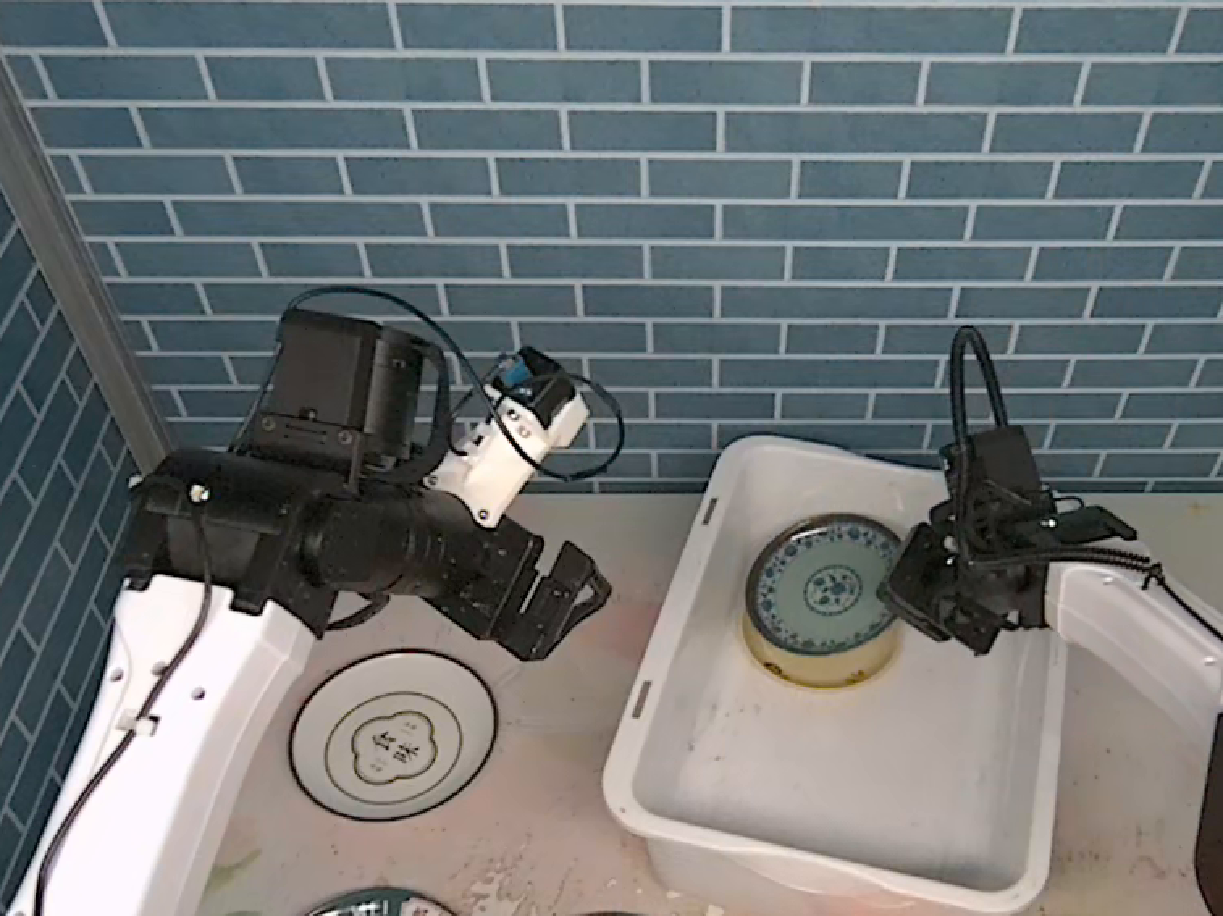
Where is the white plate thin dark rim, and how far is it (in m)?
(398, 732), 1.048 m
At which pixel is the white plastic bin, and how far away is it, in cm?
(890, 816), 100.4 cm
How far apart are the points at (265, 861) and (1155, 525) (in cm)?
92.2
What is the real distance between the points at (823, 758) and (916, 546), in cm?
22.1
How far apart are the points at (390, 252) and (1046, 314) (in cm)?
59.5
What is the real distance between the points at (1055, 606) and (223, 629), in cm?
49.1
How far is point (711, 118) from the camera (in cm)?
95.7
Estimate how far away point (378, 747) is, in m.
1.045
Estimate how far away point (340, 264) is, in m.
1.056
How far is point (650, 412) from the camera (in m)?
1.180
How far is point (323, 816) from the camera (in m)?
1.001
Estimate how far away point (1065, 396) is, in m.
1.172
